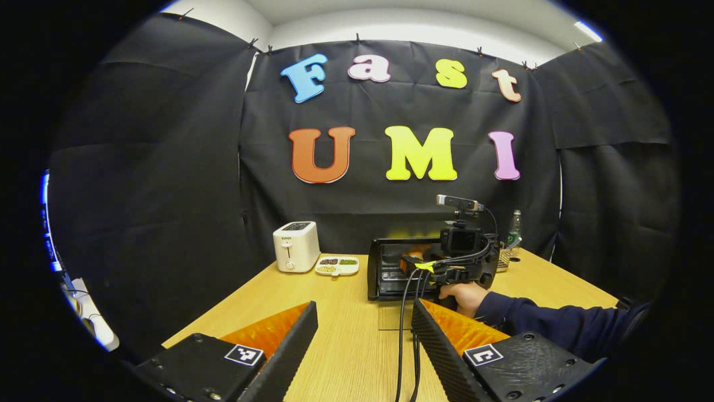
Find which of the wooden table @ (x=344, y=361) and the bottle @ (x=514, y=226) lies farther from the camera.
My answer is the bottle.
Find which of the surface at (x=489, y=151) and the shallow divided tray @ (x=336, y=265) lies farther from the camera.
My answer is the surface at (x=489, y=151).
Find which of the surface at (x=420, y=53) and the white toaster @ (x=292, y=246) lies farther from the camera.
My answer is the surface at (x=420, y=53).
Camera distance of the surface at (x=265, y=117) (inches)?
About 37.5 in from the camera.
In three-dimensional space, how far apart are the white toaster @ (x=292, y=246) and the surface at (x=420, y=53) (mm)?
Best guess: 1359 mm.
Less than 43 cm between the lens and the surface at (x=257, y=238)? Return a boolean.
false
